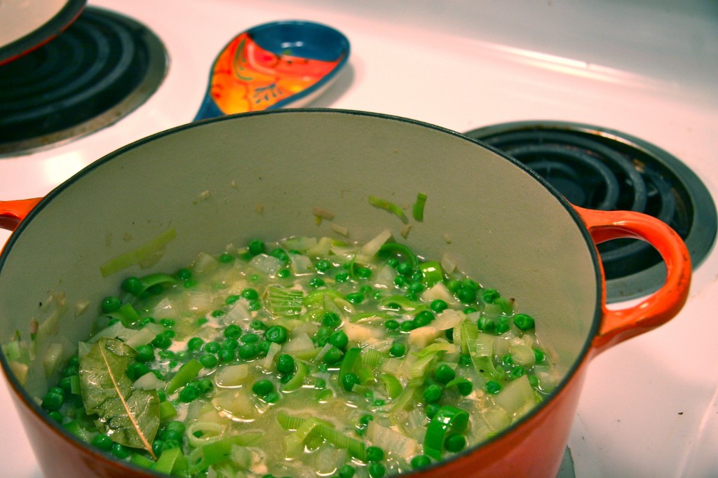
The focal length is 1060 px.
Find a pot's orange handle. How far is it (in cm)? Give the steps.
Pixel: (658, 299)
Edges: (637, 213), (646, 331)
Size in the image = √((646 - 637)² + (331 - 213)²) = 118 px
True size ≈ 5.4 cm
Depth = focal length × true size / size in the image = 1060 × 5.4 / 118 = 48.5 cm
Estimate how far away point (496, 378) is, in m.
0.598
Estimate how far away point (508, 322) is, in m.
0.635
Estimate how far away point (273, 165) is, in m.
0.664
